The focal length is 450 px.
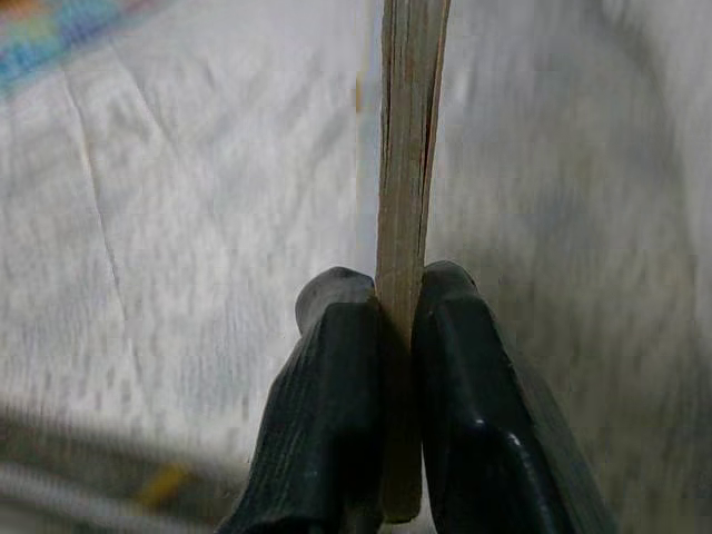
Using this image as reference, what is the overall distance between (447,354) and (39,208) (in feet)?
1.892

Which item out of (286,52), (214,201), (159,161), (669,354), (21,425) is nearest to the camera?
(669,354)

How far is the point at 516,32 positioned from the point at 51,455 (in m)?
0.687

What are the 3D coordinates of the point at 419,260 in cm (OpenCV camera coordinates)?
(1.1, 0.0, 7.7)

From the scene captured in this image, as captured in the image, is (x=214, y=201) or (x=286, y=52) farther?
(x=286, y=52)

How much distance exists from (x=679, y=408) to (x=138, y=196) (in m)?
0.495

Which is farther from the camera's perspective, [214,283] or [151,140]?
[151,140]

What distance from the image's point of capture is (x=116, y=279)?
397mm

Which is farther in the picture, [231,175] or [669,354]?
[231,175]

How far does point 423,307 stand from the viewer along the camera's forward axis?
7.7 cm

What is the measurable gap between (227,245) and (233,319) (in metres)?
0.085

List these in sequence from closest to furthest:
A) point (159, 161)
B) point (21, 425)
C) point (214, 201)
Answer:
1. point (21, 425)
2. point (214, 201)
3. point (159, 161)

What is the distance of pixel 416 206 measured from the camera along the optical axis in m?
0.076

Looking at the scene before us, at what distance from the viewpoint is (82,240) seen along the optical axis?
0.445 m

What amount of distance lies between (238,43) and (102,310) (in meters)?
0.552

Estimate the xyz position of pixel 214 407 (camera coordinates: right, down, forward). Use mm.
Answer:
(-94, 96, 296)

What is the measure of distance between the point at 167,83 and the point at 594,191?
61.3 cm

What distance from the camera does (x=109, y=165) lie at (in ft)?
1.775

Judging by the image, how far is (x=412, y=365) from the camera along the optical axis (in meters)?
0.080

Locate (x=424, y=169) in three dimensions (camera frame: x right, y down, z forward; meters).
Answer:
(0.011, -0.015, 0.075)

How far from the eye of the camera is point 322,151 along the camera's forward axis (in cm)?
47.8

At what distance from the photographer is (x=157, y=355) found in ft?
1.091

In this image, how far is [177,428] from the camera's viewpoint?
0.292m
